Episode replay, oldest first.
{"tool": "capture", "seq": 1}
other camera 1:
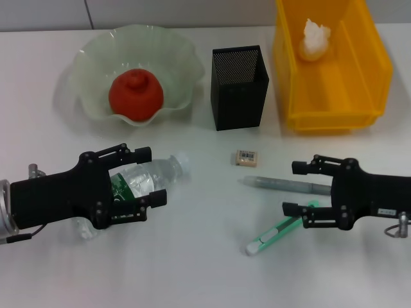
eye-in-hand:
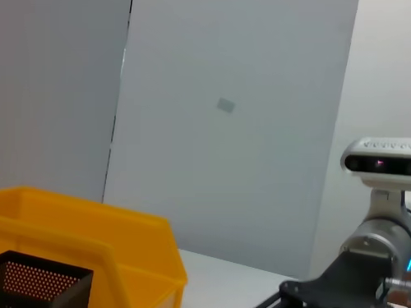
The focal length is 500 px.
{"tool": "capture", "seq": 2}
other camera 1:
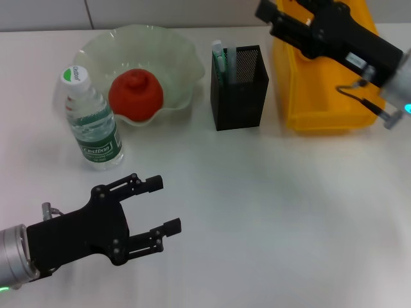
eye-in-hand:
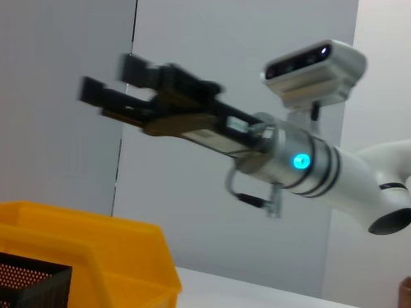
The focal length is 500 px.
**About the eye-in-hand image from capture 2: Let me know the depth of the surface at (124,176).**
93.5 cm.

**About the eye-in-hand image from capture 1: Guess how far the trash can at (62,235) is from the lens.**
41.4 cm.

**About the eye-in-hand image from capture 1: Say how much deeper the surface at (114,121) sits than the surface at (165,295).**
43.9 cm.

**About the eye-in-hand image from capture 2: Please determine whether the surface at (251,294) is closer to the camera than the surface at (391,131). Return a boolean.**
True

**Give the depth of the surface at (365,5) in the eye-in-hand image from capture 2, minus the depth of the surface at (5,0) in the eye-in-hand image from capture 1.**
203.4 cm.

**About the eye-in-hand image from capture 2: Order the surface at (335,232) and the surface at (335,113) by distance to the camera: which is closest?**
The surface at (335,113).

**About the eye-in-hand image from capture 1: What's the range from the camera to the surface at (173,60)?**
91.6 cm.

